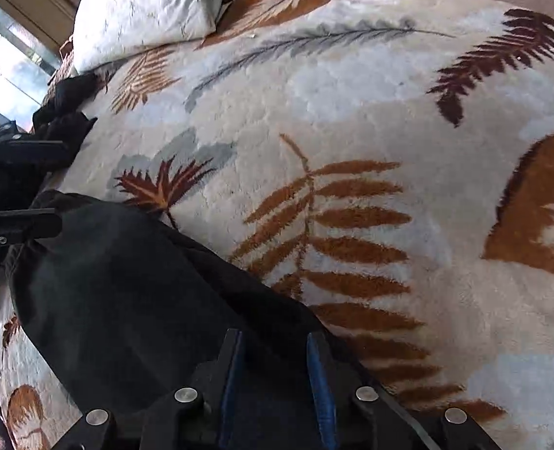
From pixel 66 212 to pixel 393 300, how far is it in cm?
26.5

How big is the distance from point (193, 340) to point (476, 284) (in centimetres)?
13.7

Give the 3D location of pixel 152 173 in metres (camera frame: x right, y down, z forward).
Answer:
(-0.105, -0.046, 0.238)

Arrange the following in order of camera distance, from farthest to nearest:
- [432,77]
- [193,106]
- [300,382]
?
[193,106] > [432,77] > [300,382]

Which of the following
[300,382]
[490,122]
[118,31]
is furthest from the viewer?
[118,31]

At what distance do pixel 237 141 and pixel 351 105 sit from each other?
0.278 ft

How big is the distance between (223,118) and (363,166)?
0.417 feet

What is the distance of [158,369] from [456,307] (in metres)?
0.149

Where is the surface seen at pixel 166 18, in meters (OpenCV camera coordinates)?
(-0.143, -0.282, 0.310)

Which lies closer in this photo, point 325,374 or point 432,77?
point 325,374

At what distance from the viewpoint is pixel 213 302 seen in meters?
0.142

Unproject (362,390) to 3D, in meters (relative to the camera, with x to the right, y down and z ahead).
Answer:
(0.025, 0.047, 0.075)

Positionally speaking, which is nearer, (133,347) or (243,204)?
(133,347)

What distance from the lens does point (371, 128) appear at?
0.558 ft

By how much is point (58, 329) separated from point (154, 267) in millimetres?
102

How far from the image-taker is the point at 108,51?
1.246 feet

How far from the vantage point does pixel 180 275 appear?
153mm

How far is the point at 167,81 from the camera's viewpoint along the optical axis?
0.315m

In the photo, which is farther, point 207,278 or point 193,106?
point 193,106

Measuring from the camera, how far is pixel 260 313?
5.46 inches

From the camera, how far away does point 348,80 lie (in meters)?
0.197

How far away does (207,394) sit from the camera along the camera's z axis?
7.5cm

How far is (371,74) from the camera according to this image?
19.2 centimetres
